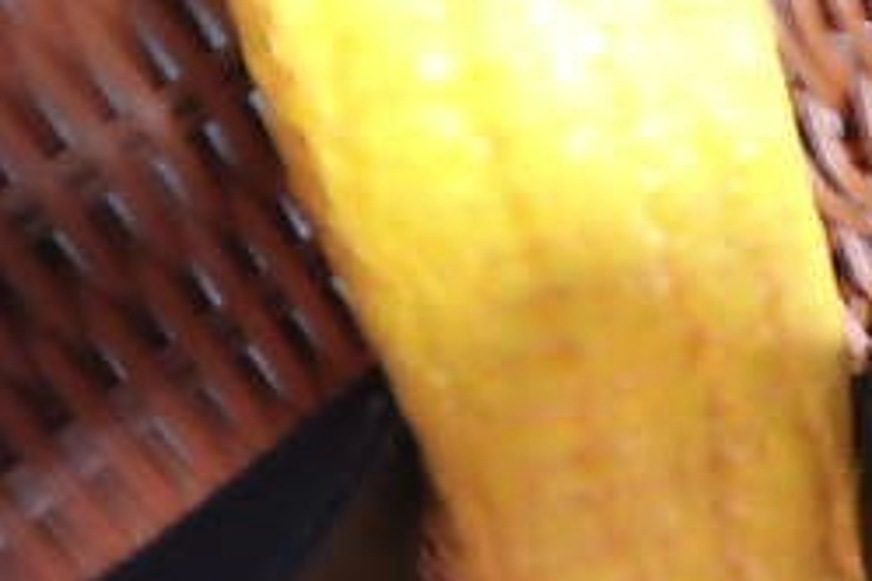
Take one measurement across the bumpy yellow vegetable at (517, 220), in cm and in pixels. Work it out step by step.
Actual span: about 3.7 cm
Edge pixels: (347, 293), (788, 105)
Apparent span = sqrt((788 - 347)^2 + (293 - 105)^2) = 479 px
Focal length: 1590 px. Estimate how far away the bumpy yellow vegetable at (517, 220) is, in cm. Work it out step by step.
Depth = focal length * actual span / apparent span = 1590 * 3.7 / 479 = 12.3 cm
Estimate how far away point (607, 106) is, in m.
0.113
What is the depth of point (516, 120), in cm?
11.2
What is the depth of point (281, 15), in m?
0.111
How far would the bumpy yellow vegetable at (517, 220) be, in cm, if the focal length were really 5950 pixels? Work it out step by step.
Depth = focal length * actual span / apparent span = 5950 * 3.7 / 479 = 46.0 cm
